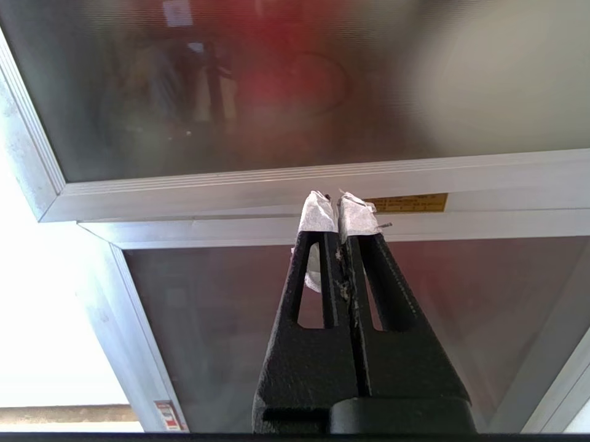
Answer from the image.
The straight-line distance between the spot at pixel [202, 403] and the yellow label @ [408, 202] is 40.4 centimetres.
The distance from the camera to the yellow label @ [408, 202] is 36.2 centimetres.
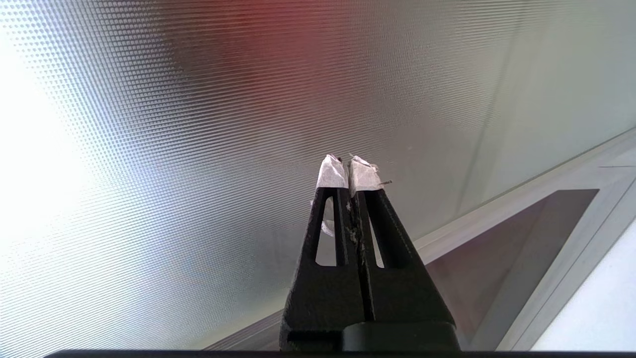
The straight-line distance between the spot at pixel [592, 327] and the spot at pixel [592, 289] is 7.1 centimetres.
The distance from the camera to the spot at pixel [620, 250] is 43.8 centimetres.
